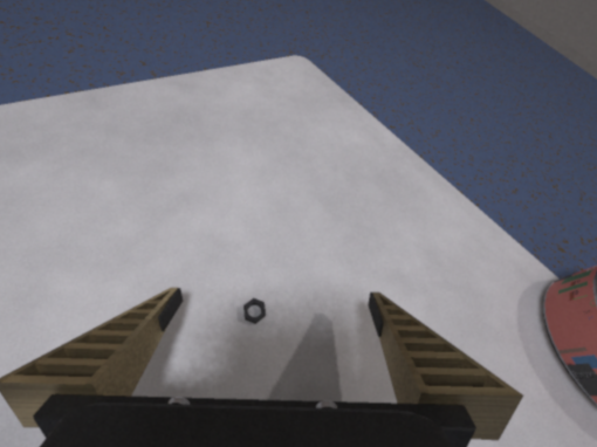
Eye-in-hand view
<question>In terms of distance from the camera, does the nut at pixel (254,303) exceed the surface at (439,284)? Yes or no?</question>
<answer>No</answer>
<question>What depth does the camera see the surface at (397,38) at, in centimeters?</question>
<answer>34.0 centimeters</answer>
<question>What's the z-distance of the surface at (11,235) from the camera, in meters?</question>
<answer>0.122 meters</answer>
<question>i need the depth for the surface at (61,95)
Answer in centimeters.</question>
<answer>17.6 centimeters</answer>
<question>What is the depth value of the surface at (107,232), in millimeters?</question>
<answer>132 millimeters</answer>
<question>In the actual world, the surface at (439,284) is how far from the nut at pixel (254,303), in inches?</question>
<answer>4.2 inches</answer>
